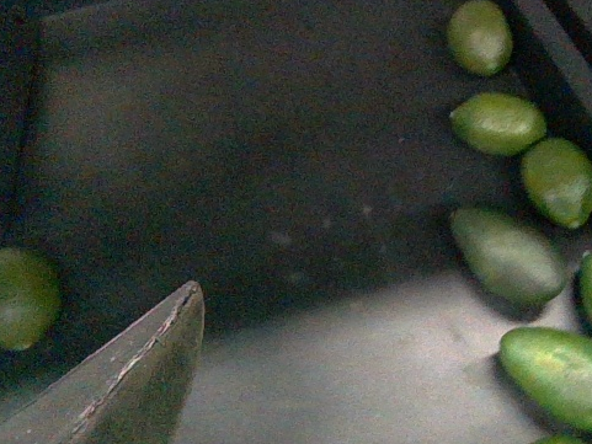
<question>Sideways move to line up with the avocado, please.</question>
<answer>Around 0.093 m to the right.</answer>
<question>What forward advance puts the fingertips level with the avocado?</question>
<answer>Close to 0.205 m.</answer>
